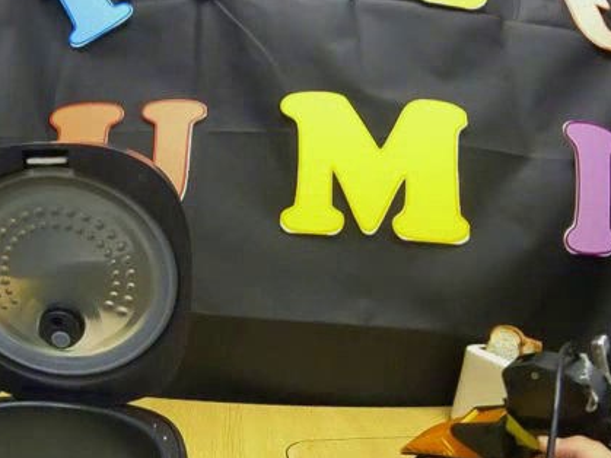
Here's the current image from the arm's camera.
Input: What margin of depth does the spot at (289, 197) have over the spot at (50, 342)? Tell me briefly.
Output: By about 491 millimetres.
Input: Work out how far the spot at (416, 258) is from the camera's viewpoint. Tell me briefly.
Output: Somewhere near 787 millimetres.
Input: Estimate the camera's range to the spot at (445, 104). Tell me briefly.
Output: 799 millimetres.
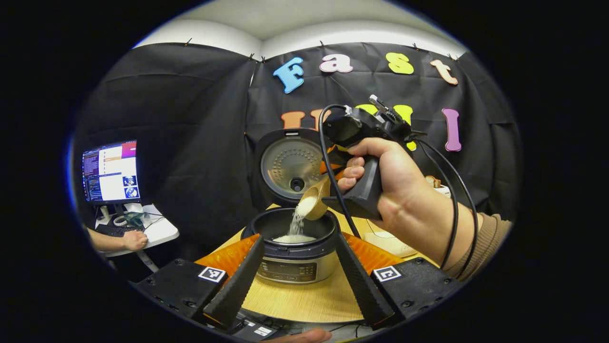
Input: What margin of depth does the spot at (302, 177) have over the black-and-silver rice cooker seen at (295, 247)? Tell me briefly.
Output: By about 166 millimetres.
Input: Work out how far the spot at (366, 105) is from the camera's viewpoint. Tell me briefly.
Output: Somewhere near 693 millimetres.
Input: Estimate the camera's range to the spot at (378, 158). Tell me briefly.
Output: 153 millimetres.
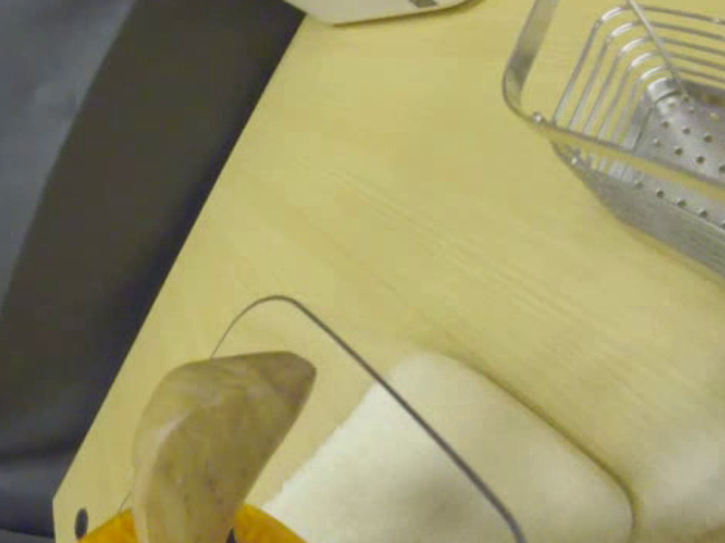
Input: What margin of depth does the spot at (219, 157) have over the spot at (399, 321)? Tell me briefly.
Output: By about 232 millimetres.
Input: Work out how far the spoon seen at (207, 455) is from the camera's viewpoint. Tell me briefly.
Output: Somewhere near 89 millimetres.
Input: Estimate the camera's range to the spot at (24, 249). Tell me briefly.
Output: 481 millimetres.
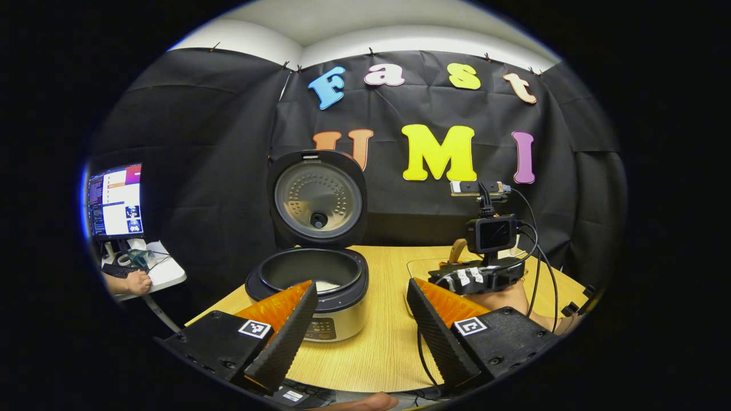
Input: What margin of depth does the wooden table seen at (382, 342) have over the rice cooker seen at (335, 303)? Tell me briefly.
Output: By about 35 millimetres.
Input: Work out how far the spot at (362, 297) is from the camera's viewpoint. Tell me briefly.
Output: Somewhere near 228 millimetres.
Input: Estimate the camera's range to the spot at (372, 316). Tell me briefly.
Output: 324 millimetres.
